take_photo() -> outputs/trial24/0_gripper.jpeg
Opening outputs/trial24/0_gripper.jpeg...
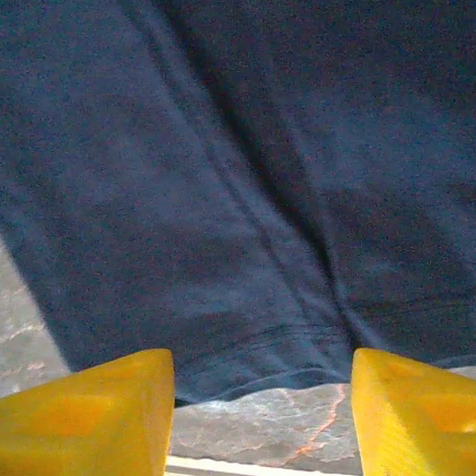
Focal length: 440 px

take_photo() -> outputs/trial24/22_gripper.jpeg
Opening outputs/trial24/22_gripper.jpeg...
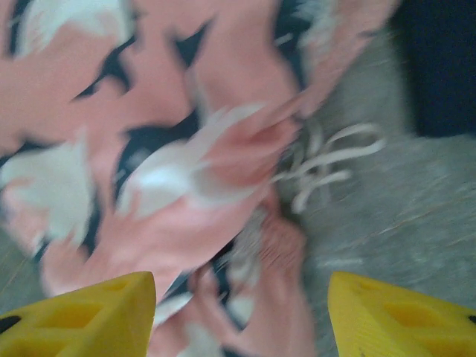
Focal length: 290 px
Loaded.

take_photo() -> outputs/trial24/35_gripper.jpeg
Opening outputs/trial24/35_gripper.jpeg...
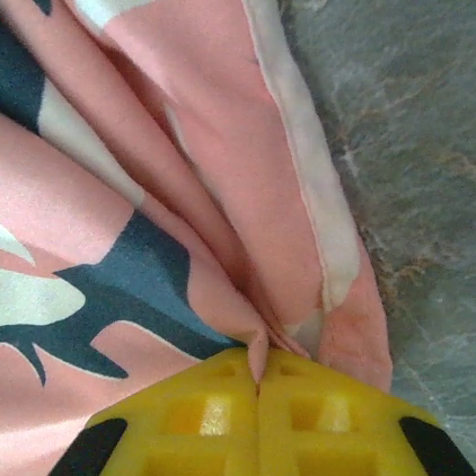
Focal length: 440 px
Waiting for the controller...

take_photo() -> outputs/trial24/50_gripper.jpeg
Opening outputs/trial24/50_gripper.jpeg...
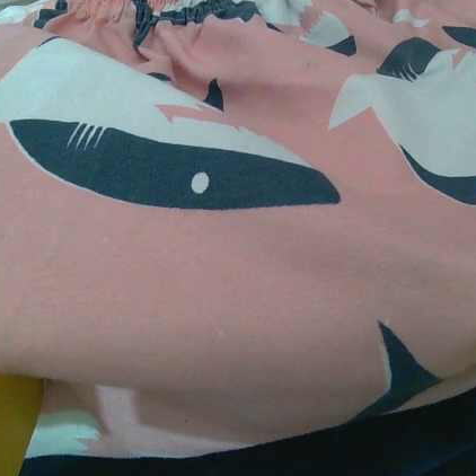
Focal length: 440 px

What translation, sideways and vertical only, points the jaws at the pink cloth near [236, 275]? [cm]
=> 0.5 cm left and 2.9 cm up
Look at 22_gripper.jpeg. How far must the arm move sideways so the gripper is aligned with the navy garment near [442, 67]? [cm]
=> 10.4 cm right
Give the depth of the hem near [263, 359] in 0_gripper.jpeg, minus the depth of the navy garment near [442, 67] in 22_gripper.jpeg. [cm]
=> 5.1 cm
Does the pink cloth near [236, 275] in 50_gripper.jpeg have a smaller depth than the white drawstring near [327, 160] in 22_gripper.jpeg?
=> yes
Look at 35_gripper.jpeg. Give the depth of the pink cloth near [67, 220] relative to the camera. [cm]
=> 7.6 cm
